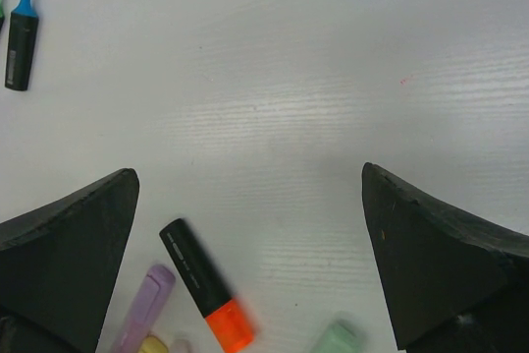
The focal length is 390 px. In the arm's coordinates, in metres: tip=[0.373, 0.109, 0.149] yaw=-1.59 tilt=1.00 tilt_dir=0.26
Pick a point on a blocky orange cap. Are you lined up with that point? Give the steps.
Blocky orange cap: pixel (228, 323)
Spot straight below the gripper: (328, 163)
Offset right in the image ≈ -0.074 m
Offset up in the image ≈ -0.113 m
Image right, in the arm's axes = (cos(yaw), sin(yaw)) = (cos(-1.59), sin(-1.59)) = (-0.019, -1.000)
Image up, in the arm's axes = (-sin(yaw), cos(yaw)) = (1.000, -0.019)
Move = offset right * image right + offset up * image up = -0.074 * (-0.019, -1.000) + (-0.113) * (1.000, -0.019) = (-0.112, 0.076) m
New position = tip + move = (0.373, 0.109) + (-0.112, 0.076) = (0.261, 0.185) m
Distance to move = sqrt((-0.112)^2 + 0.076^2) = 0.135 m
Lined up (within 0.02 m)? 0.135 >= 0.02, so no
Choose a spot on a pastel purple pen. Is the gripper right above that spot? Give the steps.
Pastel purple pen: pixel (158, 283)
Spot straight below the gripper: (328, 163)
Offset right in the image ≈ -0.140 m
Offset up in the image ≈ -0.096 m
Image right, in the arm's axes = (cos(yaw), sin(yaw)) = (cos(-1.59), sin(-1.59)) = (-0.019, -1.000)
Image up, in the arm's axes = (-sin(yaw), cos(yaw)) = (1.000, -0.019)
Move = offset right * image right + offset up * image up = -0.140 * (-0.019, -1.000) + (-0.096) * (1.000, -0.019) = (-0.093, 0.142) m
New position = tip + move = (0.373, 0.109) + (-0.093, 0.142) = (0.280, 0.251) m
Distance to move = sqrt((-0.093)^2 + 0.142^2) = 0.170 m
Lined up (within 0.02 m)? 0.170 >= 0.02, so no
